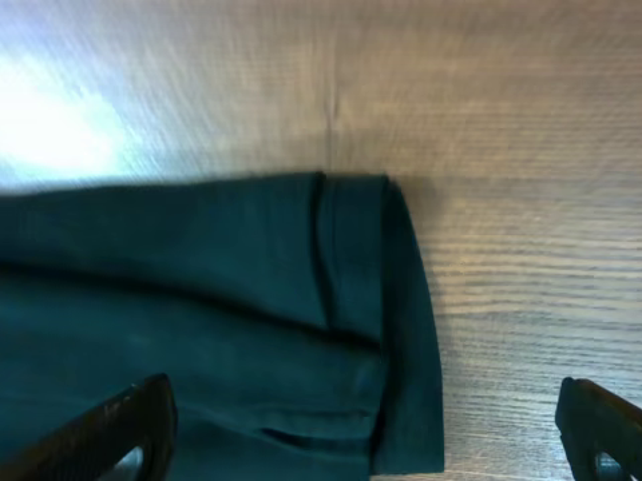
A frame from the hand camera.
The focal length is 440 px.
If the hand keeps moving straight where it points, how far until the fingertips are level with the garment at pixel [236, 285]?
About 7.5 centimetres.
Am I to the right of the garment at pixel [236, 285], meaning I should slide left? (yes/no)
Yes.
